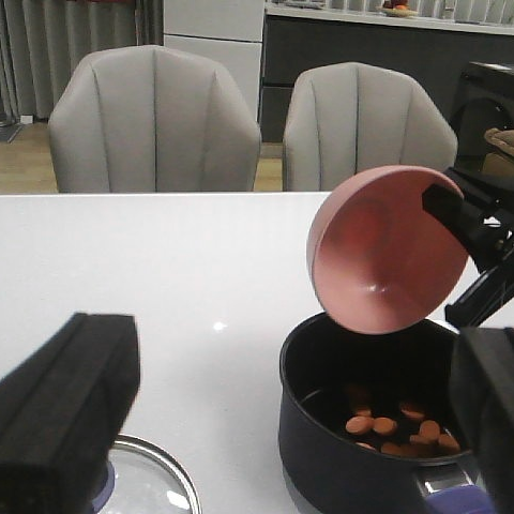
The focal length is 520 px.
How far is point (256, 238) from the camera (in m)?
0.78
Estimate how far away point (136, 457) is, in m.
0.41
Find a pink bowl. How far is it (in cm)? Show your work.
Location: (384, 262)
Endpoints: (378, 167), (394, 330)
Size in the image = √((394 − 378)² + (330 − 167)²) = 164 px
Real size ≈ 12.7 cm
Depth = focal length × real size / size in the image = 520 × 12.7 / 164 = 40.3 cm
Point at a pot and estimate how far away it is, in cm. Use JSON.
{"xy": [342, 475], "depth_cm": 35.1}
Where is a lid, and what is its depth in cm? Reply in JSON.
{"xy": [144, 481], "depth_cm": 39.6}
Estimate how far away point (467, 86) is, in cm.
238.9
